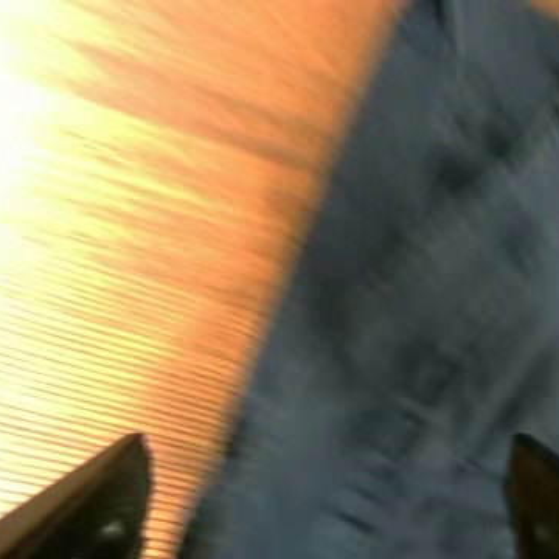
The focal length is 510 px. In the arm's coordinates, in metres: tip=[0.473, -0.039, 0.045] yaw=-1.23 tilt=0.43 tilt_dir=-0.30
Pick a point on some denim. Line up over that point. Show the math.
Denim: pixel (558, 288)
Spot straight below the gripper: (280, 372)
Offset right in the image ≈ 0.096 m
Offset up in the image ≈ 0.023 m
Image right, in the arm's axes = (cos(yaw), sin(yaw)) = (cos(-1.23), sin(-1.23)) = (0.334, -0.942)
Image up, in the arm's axes = (-sin(yaw), cos(yaw)) = (0.942, 0.334)
Move = offset right × image right + offset up × image up = 0.096 × (0.334, -0.942) + 0.023 × (0.942, 0.334) = (0.054, -0.083) m
Goal = tip + move = (0.473, -0.039) + (0.054, -0.083) = (0.527, -0.122) m
Length of the move = √(0.054² + (-0.083)²) = 0.099 m
Already lined up (within 0.02 m)? 0.099 ≥ 0.02, so no
